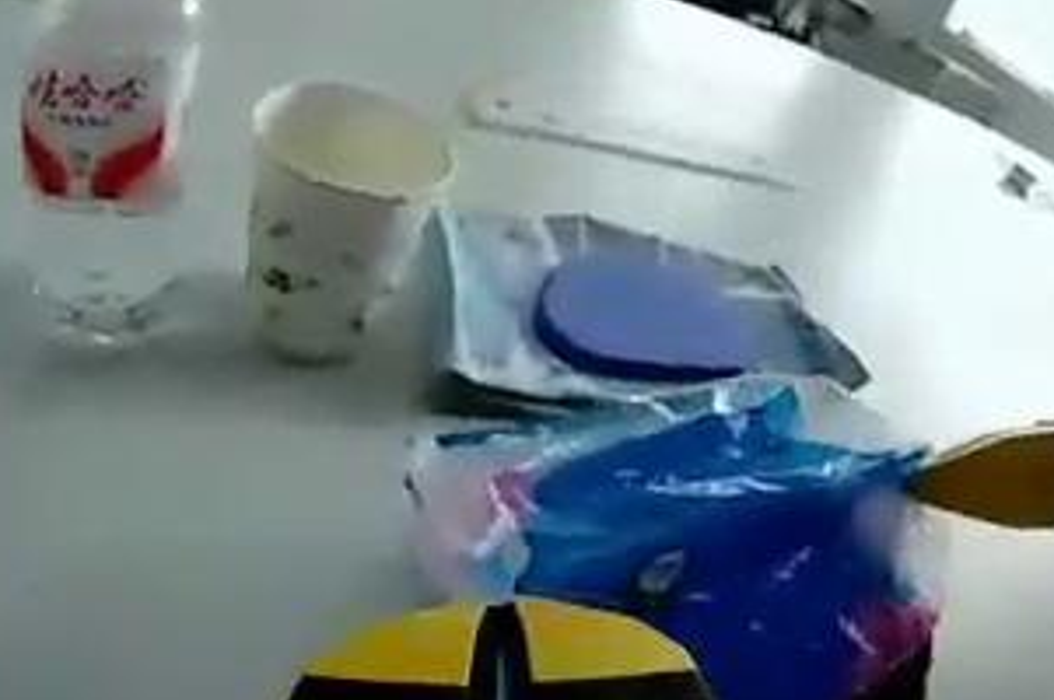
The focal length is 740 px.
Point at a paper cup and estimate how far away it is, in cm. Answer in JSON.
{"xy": [327, 218], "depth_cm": 21.7}
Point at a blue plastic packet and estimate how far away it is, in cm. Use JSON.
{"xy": [716, 540], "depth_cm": 16.2}
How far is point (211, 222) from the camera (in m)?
0.308
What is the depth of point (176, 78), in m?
0.187
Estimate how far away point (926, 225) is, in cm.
62.8
